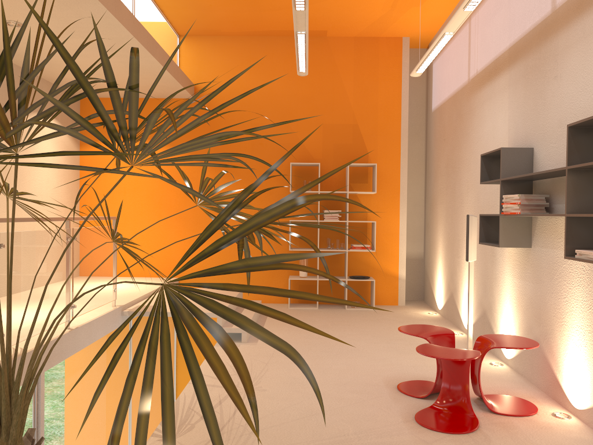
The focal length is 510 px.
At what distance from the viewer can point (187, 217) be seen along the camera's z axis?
7.45 metres

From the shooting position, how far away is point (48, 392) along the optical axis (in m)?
3.81

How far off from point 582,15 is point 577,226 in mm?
1425

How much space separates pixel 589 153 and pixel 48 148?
6.08 meters

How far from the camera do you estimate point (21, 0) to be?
13.2 ft

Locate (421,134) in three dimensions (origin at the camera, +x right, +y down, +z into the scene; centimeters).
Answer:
(191, -135, 785)

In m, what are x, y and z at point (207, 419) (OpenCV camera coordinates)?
(-0.18, 0.41, 1.06)

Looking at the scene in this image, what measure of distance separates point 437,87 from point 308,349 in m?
4.19

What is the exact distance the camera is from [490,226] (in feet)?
14.8

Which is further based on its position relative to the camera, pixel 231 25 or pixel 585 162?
pixel 231 25

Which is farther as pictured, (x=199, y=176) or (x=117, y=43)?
(x=199, y=176)

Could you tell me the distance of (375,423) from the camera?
10.5 feet

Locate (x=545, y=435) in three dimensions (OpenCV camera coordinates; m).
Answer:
(1.48, 1.27, 3.06)

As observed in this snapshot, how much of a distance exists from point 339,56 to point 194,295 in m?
6.65

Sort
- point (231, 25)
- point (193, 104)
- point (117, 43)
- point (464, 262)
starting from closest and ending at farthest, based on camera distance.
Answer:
1. point (117, 43)
2. point (464, 262)
3. point (231, 25)
4. point (193, 104)

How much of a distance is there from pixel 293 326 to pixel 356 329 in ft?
2.38

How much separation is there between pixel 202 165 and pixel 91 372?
3.38 meters

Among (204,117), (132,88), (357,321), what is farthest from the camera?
(357,321)

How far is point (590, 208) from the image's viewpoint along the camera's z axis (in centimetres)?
301

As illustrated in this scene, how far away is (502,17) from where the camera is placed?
186 inches

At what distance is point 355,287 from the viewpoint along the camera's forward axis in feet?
24.3

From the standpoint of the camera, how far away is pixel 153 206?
7460 mm

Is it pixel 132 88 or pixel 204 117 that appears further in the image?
pixel 204 117
